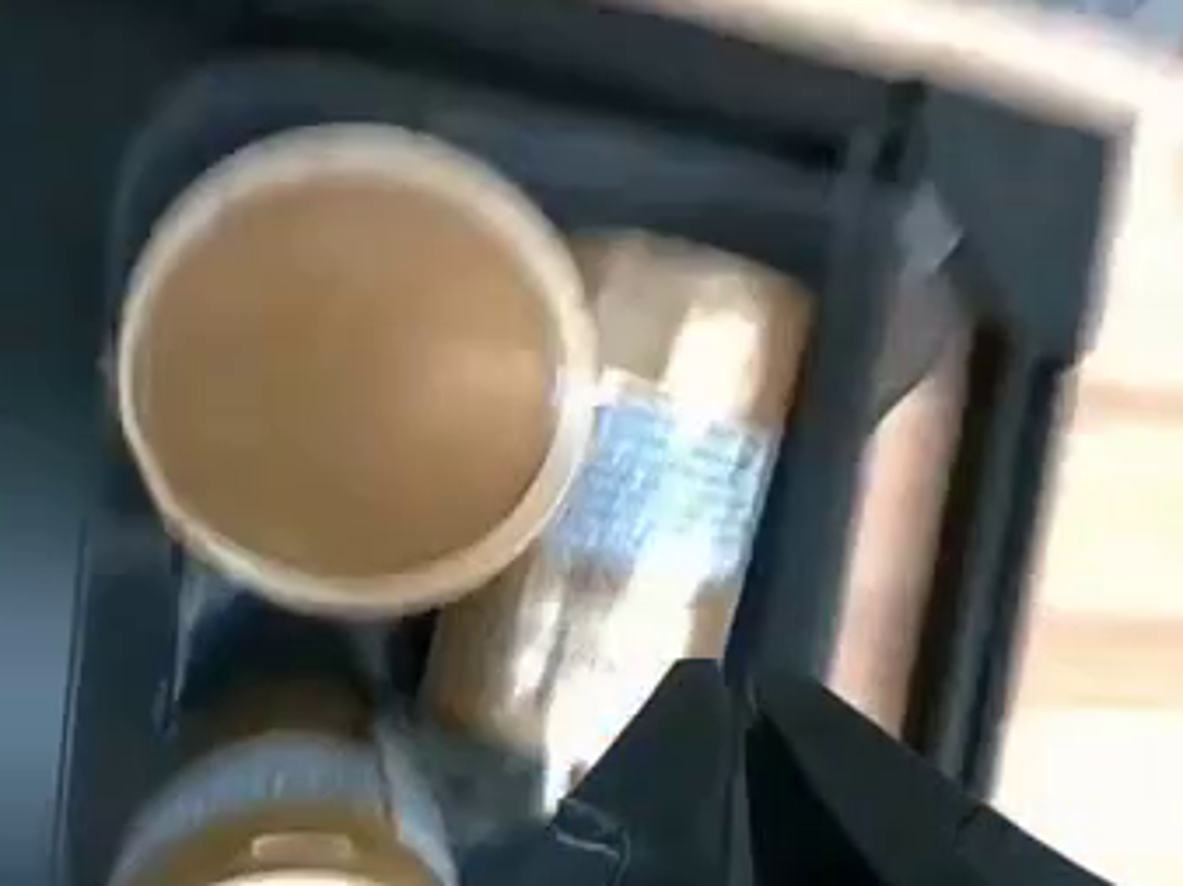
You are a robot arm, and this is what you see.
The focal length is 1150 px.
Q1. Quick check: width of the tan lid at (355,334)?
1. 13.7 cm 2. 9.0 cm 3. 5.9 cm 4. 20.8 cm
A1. 3

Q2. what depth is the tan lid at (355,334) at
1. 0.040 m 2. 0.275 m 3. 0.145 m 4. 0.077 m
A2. 3

